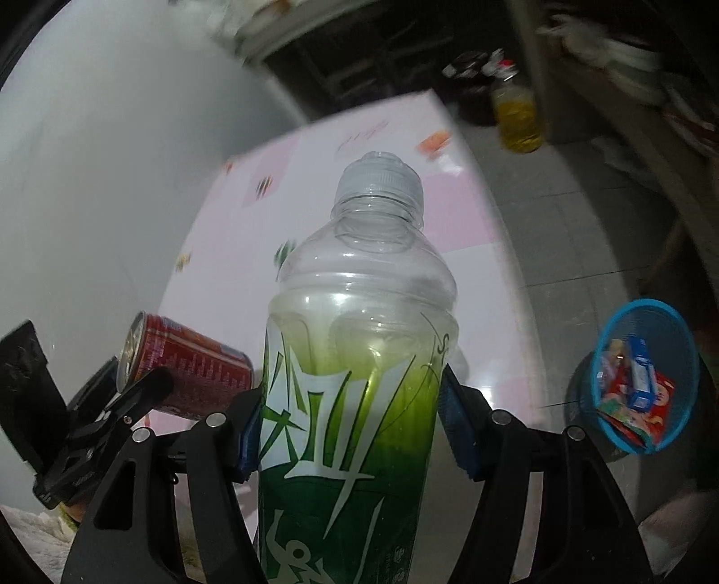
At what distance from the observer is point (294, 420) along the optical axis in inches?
2.89

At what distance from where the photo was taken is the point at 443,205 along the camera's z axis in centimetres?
23.0

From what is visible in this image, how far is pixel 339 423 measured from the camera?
0.071 m

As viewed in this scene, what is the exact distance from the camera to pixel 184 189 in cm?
56.1

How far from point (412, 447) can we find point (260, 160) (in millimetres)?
596

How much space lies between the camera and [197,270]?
41.7cm

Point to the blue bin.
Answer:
(673, 333)

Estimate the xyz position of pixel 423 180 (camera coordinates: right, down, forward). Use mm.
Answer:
(67, -117, 256)

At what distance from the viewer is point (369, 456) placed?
0.068 m

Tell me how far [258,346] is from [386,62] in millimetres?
1419

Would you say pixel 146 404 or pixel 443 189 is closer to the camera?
pixel 146 404

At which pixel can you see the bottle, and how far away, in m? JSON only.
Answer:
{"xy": [355, 360], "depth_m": 0.078}

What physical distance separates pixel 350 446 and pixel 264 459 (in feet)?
0.094

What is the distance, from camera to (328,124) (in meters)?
0.443

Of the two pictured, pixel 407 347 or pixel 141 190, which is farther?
pixel 141 190

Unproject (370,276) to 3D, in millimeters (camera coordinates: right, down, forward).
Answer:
(5, -6, 88)

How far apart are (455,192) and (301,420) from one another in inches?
9.04

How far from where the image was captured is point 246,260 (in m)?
0.345

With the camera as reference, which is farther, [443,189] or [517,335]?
[443,189]
